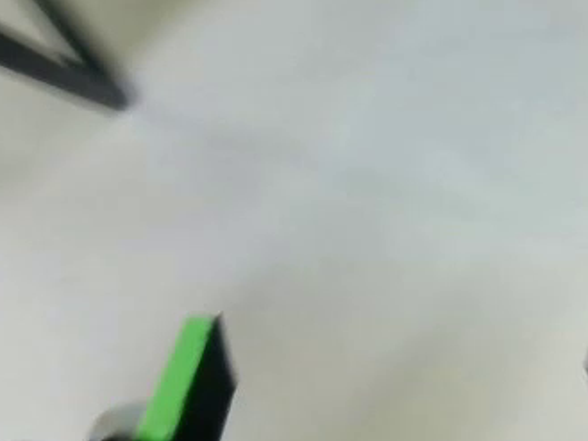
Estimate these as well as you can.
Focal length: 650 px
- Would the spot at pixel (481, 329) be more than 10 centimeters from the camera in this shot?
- yes
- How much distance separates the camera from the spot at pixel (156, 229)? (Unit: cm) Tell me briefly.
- The spot at pixel (156, 229) lies at roughly 27.8 centimeters from the camera.
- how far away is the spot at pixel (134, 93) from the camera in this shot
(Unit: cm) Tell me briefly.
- In camera coordinates, the spot at pixel (134, 93) has a depth of 27.6 centimeters.
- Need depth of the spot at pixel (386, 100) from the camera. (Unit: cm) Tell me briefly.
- From the lens, the spot at pixel (386, 100) is about 27.2 centimeters away.
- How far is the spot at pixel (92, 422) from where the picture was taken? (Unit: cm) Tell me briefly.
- The spot at pixel (92, 422) has a depth from the camera of 28.2 centimeters.
